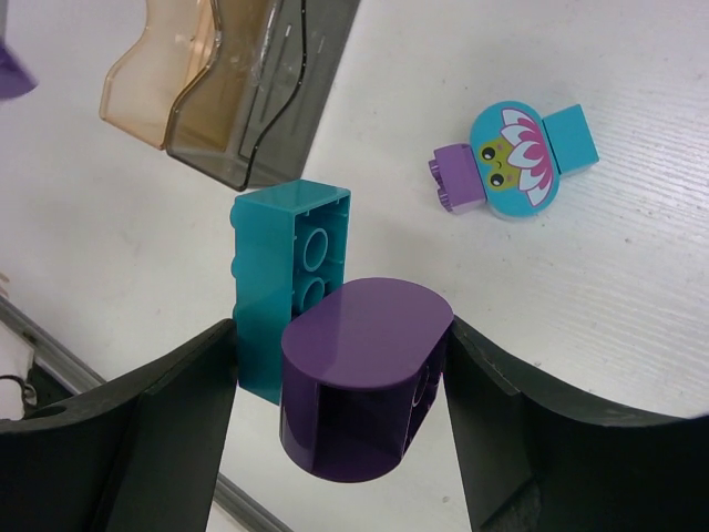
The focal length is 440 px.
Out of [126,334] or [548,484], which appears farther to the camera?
[126,334]

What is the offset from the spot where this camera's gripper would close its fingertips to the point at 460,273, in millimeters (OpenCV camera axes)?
(74, -17, 142)

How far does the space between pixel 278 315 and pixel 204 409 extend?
0.031 meters

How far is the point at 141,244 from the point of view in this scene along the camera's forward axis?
1.422 feet

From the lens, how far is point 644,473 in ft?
0.157

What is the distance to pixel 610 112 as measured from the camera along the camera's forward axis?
0.794 feet

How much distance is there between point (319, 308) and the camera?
0.431 ft

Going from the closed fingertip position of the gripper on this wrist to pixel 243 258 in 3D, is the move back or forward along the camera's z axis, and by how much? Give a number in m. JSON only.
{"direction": "back", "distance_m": 0.026}

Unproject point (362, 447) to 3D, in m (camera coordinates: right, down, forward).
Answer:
(0.002, 0.046, 0.112)

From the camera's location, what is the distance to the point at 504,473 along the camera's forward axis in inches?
3.37

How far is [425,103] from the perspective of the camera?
0.947 feet

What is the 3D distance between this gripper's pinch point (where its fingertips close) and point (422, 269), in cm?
16.3

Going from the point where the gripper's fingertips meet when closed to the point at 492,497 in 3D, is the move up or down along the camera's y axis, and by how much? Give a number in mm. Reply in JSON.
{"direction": "down", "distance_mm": 30}

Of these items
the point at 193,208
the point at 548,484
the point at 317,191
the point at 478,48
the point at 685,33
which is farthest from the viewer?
the point at 193,208

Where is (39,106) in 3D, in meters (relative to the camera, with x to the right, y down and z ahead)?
(-0.357, -0.182, 0.486)

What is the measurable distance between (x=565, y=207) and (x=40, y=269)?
570 millimetres

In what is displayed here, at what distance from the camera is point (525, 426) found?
0.073 m

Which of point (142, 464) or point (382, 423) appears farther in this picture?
point (382, 423)

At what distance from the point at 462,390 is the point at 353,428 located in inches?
1.24

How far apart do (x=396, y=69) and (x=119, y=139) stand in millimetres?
296

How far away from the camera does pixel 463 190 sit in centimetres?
23.0

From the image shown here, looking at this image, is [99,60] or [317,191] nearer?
[317,191]

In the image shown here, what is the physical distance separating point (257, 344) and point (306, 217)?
0.041 m

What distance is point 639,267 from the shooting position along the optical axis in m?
0.244

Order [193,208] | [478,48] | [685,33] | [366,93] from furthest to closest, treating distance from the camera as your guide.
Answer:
1. [193,208]
2. [366,93]
3. [478,48]
4. [685,33]

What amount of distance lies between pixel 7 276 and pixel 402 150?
21.81 inches

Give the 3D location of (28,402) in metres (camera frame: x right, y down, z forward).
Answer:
(-0.425, 0.173, 0.559)
